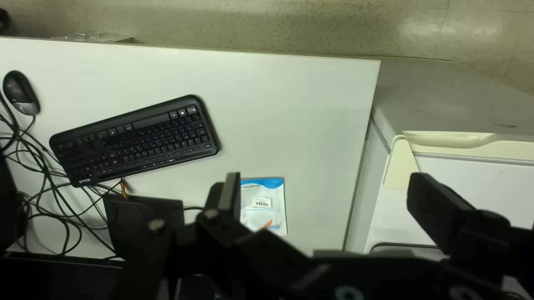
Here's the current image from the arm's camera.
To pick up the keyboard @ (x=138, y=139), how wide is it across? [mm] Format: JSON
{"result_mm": 167}
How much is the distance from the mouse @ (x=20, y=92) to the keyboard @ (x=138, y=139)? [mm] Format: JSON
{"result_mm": 310}
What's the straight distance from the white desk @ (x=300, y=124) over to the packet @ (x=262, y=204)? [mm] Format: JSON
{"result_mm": 264}
